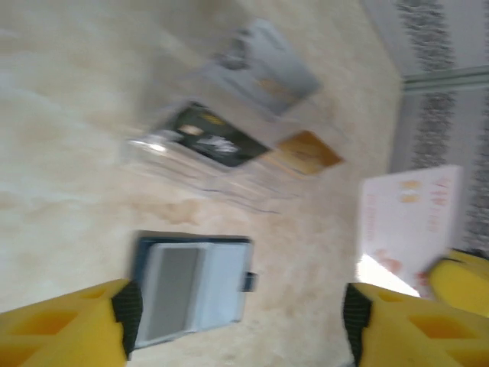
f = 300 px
You're trying to reach the dark VIP card seen at (x=202, y=131). Move left or right?
Answer: Left
am I lined up on the grey card seen at (x=258, y=66) to within 4 cm
Reply YES or NO.
Answer: NO
Quick one: fingertip distance to the pale VIP card seen at (x=408, y=208)? A rough figure will do.
Answer: 12 cm
